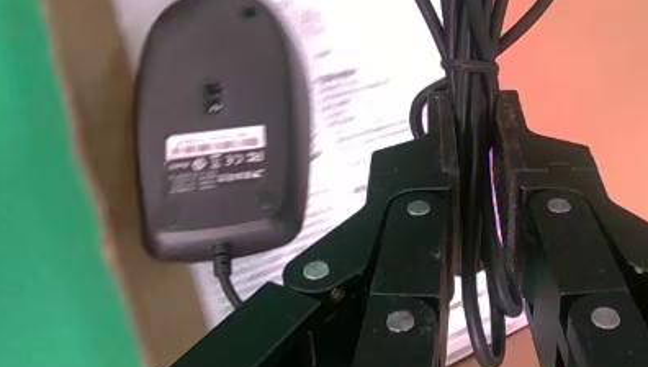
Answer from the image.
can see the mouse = yes
